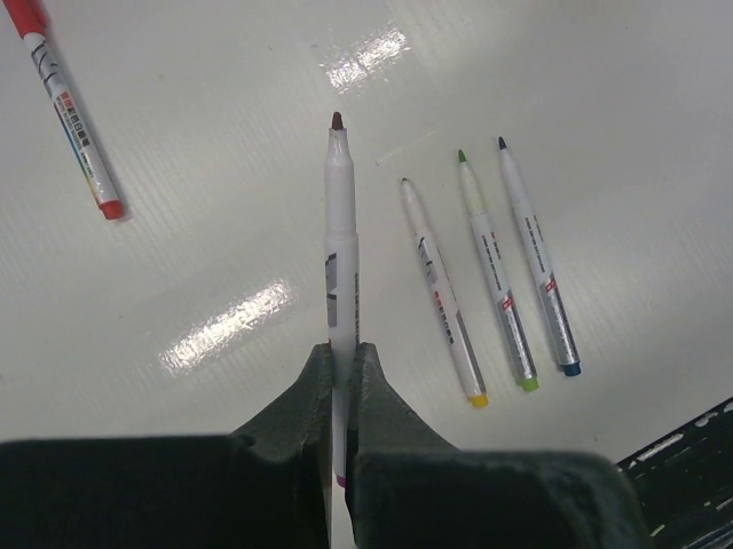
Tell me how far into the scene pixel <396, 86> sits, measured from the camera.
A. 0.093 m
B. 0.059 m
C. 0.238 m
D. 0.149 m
C
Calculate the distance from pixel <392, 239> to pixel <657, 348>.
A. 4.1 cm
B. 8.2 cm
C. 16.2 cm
C
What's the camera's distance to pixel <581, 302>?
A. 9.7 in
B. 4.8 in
A
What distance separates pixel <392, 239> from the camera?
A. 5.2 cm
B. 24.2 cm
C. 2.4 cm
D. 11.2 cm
B
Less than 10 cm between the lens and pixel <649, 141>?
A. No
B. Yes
A
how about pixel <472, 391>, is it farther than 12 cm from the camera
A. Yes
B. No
A
